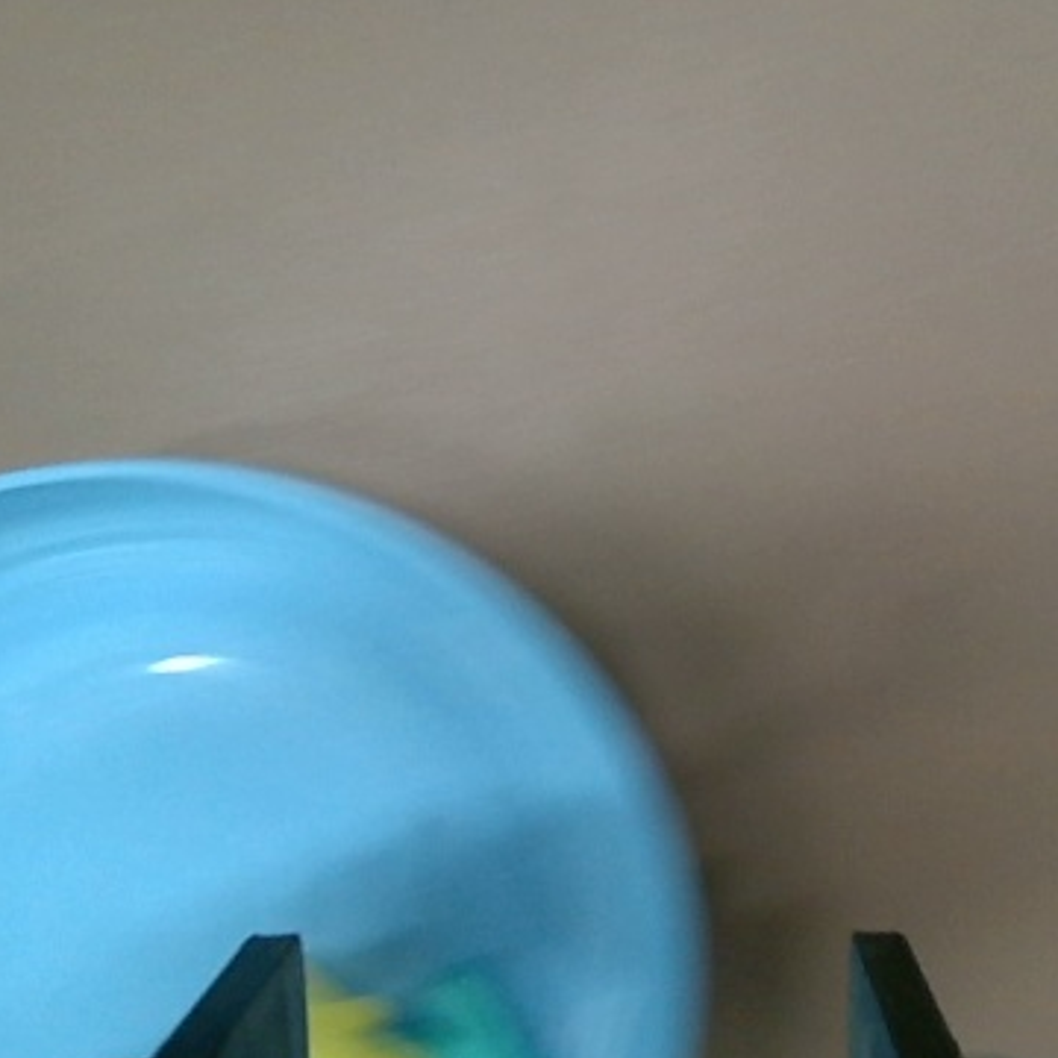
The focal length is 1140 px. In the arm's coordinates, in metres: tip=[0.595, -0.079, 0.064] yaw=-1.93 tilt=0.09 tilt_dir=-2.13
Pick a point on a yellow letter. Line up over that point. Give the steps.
Yellow letter: pixel (362, 1050)
Spot straight below the gripper: (569, 828)
Gap right in the picture ≈ -0.041 m
Gap up in the picture ≈ -0.039 m
Picture right, in the arm's axes = (cos(yaw), sin(yaw)) = (cos(-1.93), sin(-1.93)) = (-0.352, -0.936)
Picture up, in the arm's axes = (-sin(yaw), cos(yaw)) = (0.936, -0.352)
Move = gap right × picture right + gap up × picture up = -0.041 × (-0.352, -0.936) + (-0.039) × (0.936, -0.352) = (-0.022, 0.052) m
Target = tip + move = (0.595, -0.079) + (-0.022, 0.052) = (0.573, -0.027) m
Length of the move = √((-0.022)² + 0.052²) = 0.056 m
Lined up before moving (within 0.02 m)? 0.056 ≥ 0.02, so no
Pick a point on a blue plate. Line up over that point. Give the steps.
Blue plate: pixel (57, 739)
Spot straight below the gripper: (569, 828)
Gap right in the picture ≈ -0.099 m
Gap up in the picture ≈ 0.022 m
Picture right, in the arm's axes = (cos(yaw), sin(yaw)) = (cos(-1.93), sin(-1.93)) = (-0.352, -0.936)
Picture up, in the arm's axes = (-sin(yaw), cos(yaw)) = (0.936, -0.352)
Move = gap right × picture right + gap up × picture up = -0.099 × (-0.352, -0.936) + 0.022 × (0.936, -0.352) = (0.055, 0.085) m
Target = tip + move = (0.595, -0.079) + (0.055, 0.085) = (0.650, 0.006) m
Length of the move = √(0.055² + 0.085²) = 0.101 m
Lined up before moving (within 0.02 m)? 0.101 ≥ 0.02, so no
